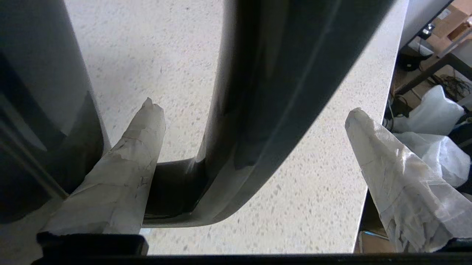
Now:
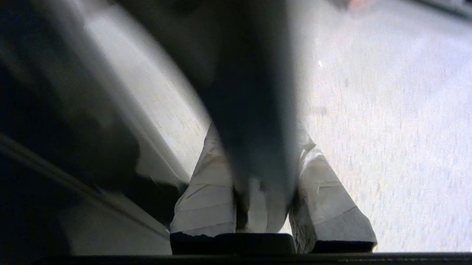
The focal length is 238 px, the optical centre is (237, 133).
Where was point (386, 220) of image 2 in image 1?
[310, 146]
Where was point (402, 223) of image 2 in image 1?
[324, 148]
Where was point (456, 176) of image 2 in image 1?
[368, 107]
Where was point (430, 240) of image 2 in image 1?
[346, 161]
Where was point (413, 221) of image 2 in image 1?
[333, 146]
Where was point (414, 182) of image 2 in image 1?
[334, 112]
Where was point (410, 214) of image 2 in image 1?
[330, 140]
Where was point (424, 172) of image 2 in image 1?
[343, 103]
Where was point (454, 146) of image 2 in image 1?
[367, 82]
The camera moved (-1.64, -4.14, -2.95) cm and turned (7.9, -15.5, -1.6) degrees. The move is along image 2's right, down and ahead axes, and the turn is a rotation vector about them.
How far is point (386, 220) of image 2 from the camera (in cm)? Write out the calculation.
In image 1: (310, 146)
Lens distortion: small
Corrected for the turn = (310, 146) rotated by (-7.9, 15.5, 1.6) degrees = (390, 187)
Shift in y = 187 - 220 = -33 px
Pixels from centre = 187 - 133 = 54 px
Depth = (focal length * move down - pixels from centre * move ahead) / shift = (238 * (-4.14) - 54 * (-2.95)) / (-33) = (-985.32 - (-159.3)) / (-33) = -826.02 / (-33) = 25.0 cm
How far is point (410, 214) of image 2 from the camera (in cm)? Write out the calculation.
In image 1: (330, 140)
Lens distortion: small
Corrected for the turn = (330, 140) rotated by (-7.9, 15.5, 1.6) degrees = (417, 181)
Shift in y = 181 - 214 = -33 px
Pixels from centre = 181 - 133 = 48 px
Depth = (focal length * move down - pixels from centre * move ahead) / shift = (238 * (-4.14) - 48 * (-2.95)) / (-33) = (-985.32 - (-141.6)) / (-33) = -843.72 / (-33) = 25.6 cm
